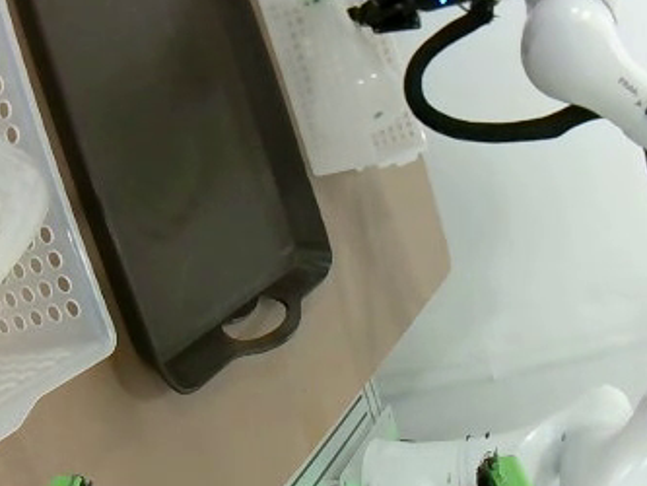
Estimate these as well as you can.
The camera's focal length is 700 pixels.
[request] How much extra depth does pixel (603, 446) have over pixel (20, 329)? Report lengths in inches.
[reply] Around 19.6 in.
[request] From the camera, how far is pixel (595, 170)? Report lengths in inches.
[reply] Around 60.9 in.
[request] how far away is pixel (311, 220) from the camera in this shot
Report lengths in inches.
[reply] Around 25.6 in.
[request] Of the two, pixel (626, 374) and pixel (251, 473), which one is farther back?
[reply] Pixel (626, 374).
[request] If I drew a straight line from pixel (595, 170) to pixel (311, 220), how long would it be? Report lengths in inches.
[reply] Around 43.8 in.
